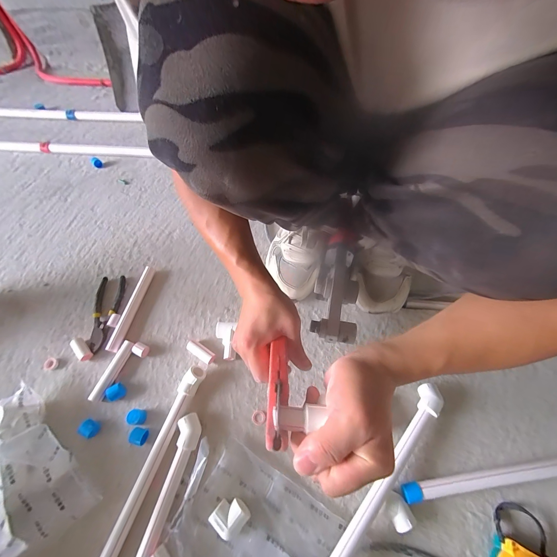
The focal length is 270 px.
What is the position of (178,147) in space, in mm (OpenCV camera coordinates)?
(-62, -81, 164)

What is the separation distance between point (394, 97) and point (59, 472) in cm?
59.1

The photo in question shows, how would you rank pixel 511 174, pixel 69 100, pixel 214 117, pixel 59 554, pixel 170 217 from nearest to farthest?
1. pixel 511 174
2. pixel 214 117
3. pixel 59 554
4. pixel 170 217
5. pixel 69 100

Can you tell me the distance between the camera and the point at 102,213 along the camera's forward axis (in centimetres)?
66.6

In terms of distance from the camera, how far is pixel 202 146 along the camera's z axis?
0.158 meters

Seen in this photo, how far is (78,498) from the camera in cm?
36.7

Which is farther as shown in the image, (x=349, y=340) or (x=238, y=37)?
(x=349, y=340)

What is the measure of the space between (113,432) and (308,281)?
41.1 centimetres

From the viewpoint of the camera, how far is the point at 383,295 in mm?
478

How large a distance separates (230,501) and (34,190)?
2.865ft

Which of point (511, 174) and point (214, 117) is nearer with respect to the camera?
point (511, 174)

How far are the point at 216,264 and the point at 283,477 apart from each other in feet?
1.323

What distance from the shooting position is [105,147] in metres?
0.815

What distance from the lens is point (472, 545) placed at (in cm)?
35.5

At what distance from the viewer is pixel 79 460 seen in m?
0.393

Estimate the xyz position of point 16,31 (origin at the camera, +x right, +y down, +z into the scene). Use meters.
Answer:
(-1.017, -0.957, 1.028)

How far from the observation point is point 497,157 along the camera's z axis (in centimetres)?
12.8

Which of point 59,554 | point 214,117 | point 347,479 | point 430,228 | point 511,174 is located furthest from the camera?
point 59,554

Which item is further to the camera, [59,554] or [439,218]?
[59,554]

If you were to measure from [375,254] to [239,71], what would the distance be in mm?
424

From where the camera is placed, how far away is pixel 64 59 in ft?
3.509

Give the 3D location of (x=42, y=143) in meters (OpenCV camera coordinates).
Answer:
(-0.705, -0.402, 0.791)

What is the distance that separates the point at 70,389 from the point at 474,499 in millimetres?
656
